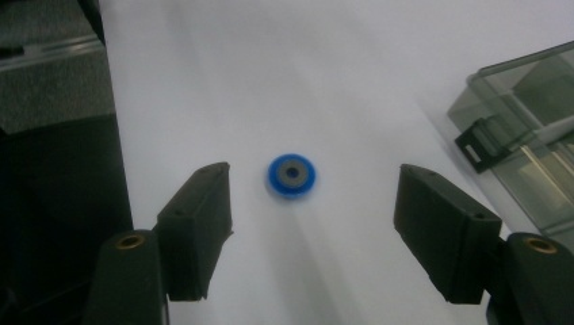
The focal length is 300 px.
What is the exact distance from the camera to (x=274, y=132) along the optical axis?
197 millimetres

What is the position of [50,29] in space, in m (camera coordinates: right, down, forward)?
(-0.970, -0.549, 1.203)

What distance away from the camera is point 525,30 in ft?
0.877

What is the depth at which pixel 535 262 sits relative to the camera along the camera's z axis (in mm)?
58

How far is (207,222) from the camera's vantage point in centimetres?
7.7

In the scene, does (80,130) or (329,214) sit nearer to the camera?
(329,214)

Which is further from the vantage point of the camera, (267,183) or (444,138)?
(444,138)

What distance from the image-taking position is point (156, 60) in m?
0.221

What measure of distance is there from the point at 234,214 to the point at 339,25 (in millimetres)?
188

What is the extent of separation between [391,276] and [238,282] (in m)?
0.081

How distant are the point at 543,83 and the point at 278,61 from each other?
0.610ft

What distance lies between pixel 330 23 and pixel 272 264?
0.206 metres

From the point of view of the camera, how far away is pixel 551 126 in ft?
0.520

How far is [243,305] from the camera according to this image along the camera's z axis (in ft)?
0.478

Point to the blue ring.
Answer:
(291, 175)

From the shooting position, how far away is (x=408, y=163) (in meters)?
0.191

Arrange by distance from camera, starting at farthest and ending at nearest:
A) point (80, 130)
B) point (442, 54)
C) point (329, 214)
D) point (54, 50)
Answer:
1. point (54, 50)
2. point (80, 130)
3. point (442, 54)
4. point (329, 214)

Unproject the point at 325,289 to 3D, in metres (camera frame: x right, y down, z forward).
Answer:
(0.020, 0.065, 0.151)
